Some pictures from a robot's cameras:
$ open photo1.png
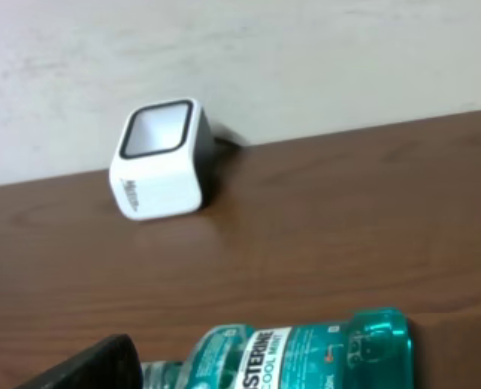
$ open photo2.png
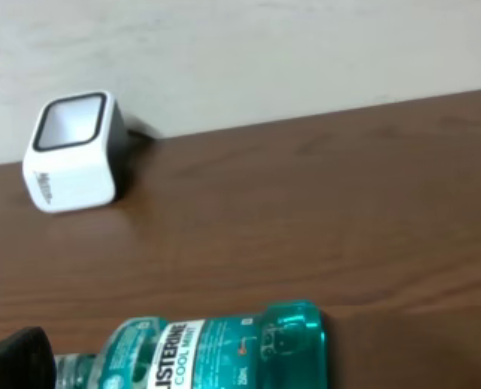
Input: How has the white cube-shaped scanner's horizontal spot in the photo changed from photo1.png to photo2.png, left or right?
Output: left
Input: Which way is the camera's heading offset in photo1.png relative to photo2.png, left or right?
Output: left
